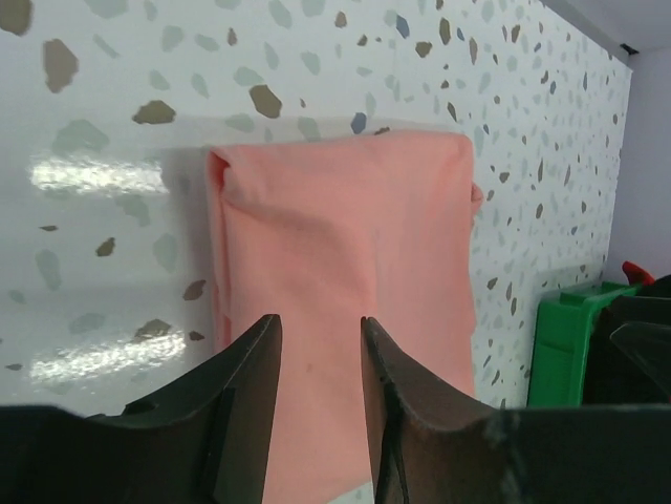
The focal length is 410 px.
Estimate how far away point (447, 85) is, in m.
0.33
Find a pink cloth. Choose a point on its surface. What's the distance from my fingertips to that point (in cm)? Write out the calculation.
Where the fingertips would meet: pixel (319, 323), depth ≈ 14.8 cm
Pink cloth: pixel (337, 231), depth ≈ 20.6 cm
Forward = object depth - fingertip depth = 20.6 - 14.8 = 5.8 cm
Right of the fingertips ≈ 0.6 cm
Down from the fingertips ≈ -3.6 cm
Distance = √(forward² + right² + down²) = √(5.8² + 0.6² + (-3.6)²) = 6.9 cm
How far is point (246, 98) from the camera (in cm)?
22.2
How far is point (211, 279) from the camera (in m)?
0.22
